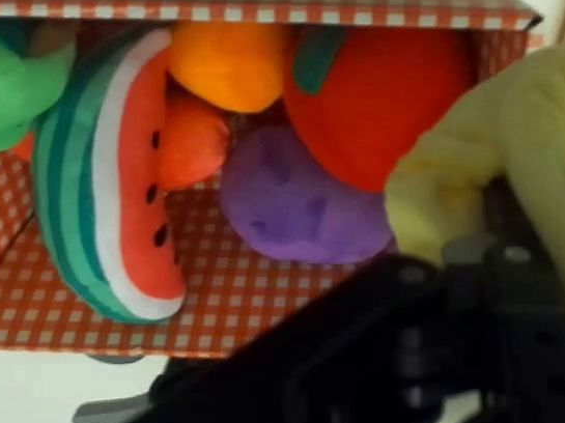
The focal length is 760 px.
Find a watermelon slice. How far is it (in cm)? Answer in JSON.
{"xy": [102, 218], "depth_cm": 29.8}
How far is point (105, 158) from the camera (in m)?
0.293
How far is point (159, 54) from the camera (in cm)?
31.2
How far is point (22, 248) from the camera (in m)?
0.375
